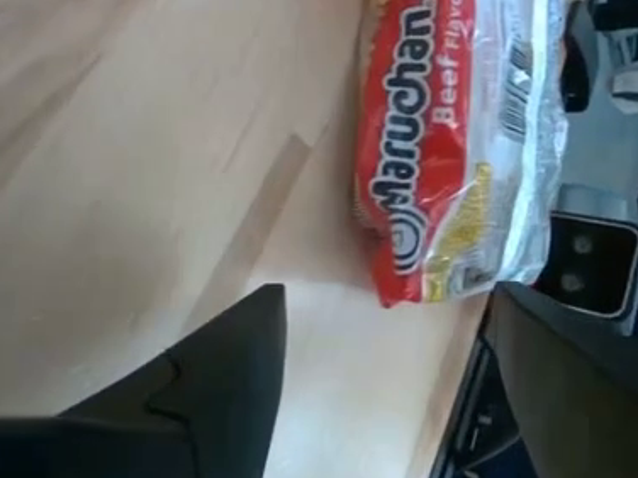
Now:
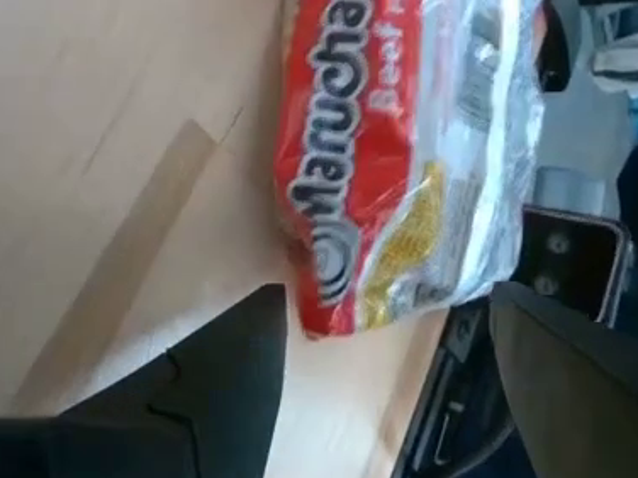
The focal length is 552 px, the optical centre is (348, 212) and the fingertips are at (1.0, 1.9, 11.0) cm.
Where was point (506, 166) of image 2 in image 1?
[538, 171]
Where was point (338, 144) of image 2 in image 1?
[407, 150]
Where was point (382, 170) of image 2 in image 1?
[443, 170]
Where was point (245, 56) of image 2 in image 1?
[331, 83]
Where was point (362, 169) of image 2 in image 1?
[426, 170]
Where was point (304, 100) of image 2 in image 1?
[380, 116]
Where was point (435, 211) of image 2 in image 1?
[482, 205]
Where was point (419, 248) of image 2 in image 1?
[470, 236]
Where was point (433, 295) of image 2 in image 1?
[478, 279]
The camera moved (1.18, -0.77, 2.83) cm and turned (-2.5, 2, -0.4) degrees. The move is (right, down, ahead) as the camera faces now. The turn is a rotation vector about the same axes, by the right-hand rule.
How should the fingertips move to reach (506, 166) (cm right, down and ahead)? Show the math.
Same point in image 1: (538, 171)
Lens distortion: small, but the shift is too small to rely on once the turn is undone
Depth by eye ≈ 14.1 cm
Right of the camera = (x - centre x) * depth / focal length = (506 - 348) * 14.1 / 552 = 4.0 cm
Down from the camera = (y - centre y) * depth / focal length = (166 - 212) * 14.1 / 552 = -1.2 cm
From the fingertips = (right, down, depth) - fingertips = (4.0, -1.2, 14.1) - (1.0, 1.9, 11.0) = (3.0, -3.1, 3.1) cm
Between the fingers? no
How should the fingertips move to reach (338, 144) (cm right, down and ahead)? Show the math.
Same point in image 1: (407, 150)
Lens distortion: small
With the camera's turn undone = (407, 150) rotated by (2.5, -2, 0.4) degrees = (388, 126)
Disparity in x = 388 - 338 = 50 px
Pixels from centre = 388 - 348 = 40 px
Depth = (focal length * move right - pixels from centre * move ahead) / disparity = (552 * 1.18 - 40 * 2.83) / 50 = (651.36 - 113.2) / 50 = 538.16 / 50 = 10.8 cm
Right of the camera = (x - centre x) * depth / focal length = (338 - 348) * 10.8 / 552 = -0.2 cm
Down from the camera = (y - centre y) * depth / focal length = (144 - 212) * 10.8 / 552 = -1.3 cm
From the fingertips = (right, down, depth) - fingertips = (-0.2, -1.3, 10.8) - (1.0, 1.9, 11.0) = (-1.2, -3.2, -0.2) cm
Between the fingers? no
